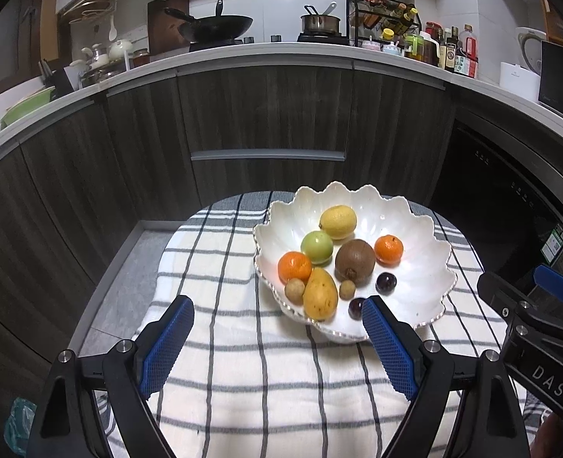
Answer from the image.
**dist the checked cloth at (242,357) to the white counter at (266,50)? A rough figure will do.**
Around 77 cm.

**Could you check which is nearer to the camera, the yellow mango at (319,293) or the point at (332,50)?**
The yellow mango at (319,293).

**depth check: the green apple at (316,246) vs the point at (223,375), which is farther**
The green apple at (316,246).

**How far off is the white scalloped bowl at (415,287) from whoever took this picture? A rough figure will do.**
Around 30 cm.

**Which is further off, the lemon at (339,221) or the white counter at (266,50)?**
The white counter.

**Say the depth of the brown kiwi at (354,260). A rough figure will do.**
Around 29 cm.

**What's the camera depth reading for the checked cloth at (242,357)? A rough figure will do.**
Around 24 cm.

